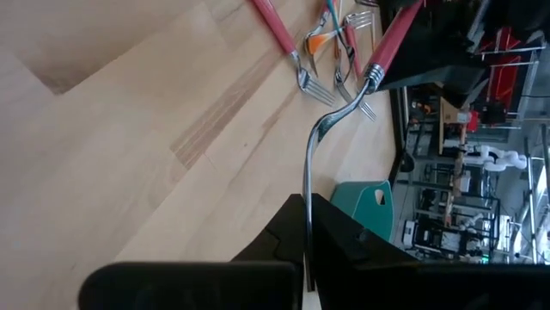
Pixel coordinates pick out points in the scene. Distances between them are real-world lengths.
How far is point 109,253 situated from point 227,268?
17.2 centimetres

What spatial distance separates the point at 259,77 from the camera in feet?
0.92

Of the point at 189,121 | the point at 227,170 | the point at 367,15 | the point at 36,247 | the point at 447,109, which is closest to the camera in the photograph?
the point at 36,247

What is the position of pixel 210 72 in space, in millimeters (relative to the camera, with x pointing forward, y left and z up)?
(228, 54, 67)

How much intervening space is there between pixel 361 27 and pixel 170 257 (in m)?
0.48

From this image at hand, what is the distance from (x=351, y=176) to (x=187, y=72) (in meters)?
0.40

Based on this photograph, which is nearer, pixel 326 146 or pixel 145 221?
pixel 145 221

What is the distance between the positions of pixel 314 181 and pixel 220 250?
7.61 inches

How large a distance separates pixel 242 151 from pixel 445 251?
15.127 feet

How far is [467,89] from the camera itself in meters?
0.21

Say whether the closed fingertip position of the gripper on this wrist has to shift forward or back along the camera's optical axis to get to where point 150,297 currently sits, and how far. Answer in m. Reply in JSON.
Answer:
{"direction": "back", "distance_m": 0.073}

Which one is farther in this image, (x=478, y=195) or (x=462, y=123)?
(x=478, y=195)

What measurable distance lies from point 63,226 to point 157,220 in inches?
2.26

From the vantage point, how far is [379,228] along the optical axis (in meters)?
0.51

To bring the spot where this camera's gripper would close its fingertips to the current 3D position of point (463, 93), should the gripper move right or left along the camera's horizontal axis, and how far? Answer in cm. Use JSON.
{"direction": "right", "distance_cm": 13.6}

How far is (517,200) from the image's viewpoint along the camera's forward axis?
357.5cm

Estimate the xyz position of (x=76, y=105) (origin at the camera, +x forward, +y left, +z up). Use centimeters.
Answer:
(14.8, 10.8, 2.7)

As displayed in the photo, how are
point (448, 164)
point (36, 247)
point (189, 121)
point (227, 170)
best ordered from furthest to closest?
point (448, 164) > point (227, 170) > point (189, 121) > point (36, 247)

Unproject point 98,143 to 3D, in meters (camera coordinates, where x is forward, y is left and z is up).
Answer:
(0.159, 0.103, 0.007)

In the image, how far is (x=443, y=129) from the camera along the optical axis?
331.4 cm

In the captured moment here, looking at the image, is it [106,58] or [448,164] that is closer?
[106,58]

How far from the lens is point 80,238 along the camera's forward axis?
0.15 m

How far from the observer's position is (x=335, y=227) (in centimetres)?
7.5

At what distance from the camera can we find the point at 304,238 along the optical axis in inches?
2.86

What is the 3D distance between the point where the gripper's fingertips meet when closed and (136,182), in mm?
124

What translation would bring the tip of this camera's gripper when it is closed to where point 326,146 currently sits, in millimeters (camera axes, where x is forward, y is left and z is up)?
(321, -66, 31)

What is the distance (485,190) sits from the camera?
3605mm
